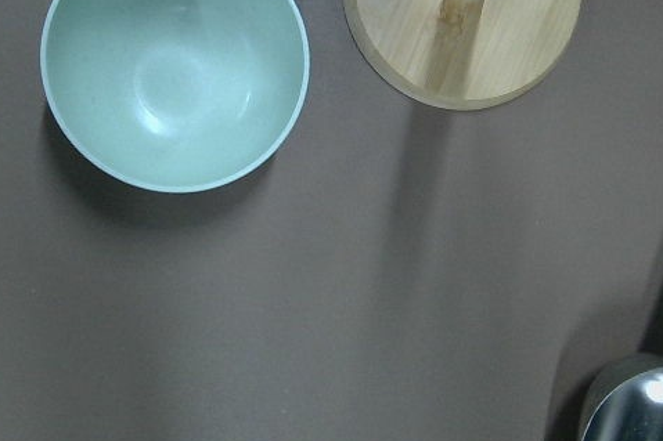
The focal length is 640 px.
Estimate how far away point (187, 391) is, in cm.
37.5
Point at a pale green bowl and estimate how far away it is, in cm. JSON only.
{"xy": [175, 43], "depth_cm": 36.7}
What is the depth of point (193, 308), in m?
0.376
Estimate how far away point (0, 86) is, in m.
0.366
